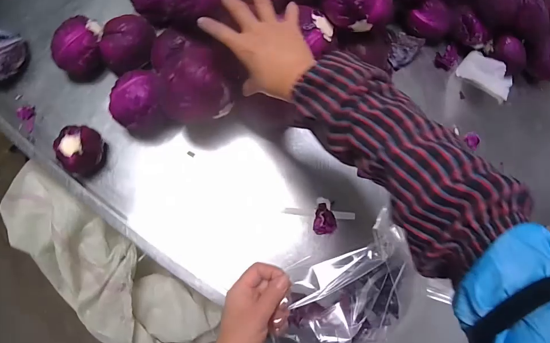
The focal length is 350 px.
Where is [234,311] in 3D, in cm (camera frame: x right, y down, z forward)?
(-4.0, 14.4, 34.0)

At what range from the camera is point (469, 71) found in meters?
0.607

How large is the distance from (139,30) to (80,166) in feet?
0.839

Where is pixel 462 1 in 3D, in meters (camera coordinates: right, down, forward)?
(0.377, -0.341, 0.566)

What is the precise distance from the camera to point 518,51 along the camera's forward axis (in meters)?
0.600

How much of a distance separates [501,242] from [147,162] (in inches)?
21.23

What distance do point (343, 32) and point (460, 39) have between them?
0.298m

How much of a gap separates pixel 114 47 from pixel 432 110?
2.039ft

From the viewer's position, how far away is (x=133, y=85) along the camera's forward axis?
506 mm

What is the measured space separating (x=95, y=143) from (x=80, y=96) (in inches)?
6.25

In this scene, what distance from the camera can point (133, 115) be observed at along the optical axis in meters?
0.515

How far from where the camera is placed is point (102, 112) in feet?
2.016

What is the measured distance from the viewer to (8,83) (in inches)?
23.93

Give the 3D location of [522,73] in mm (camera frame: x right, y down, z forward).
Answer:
(570, -235, 635)

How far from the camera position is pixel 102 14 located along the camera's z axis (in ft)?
2.186

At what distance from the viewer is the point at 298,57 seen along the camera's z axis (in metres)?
0.366

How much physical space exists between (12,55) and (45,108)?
149 millimetres

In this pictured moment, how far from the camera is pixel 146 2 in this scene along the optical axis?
55.5 cm
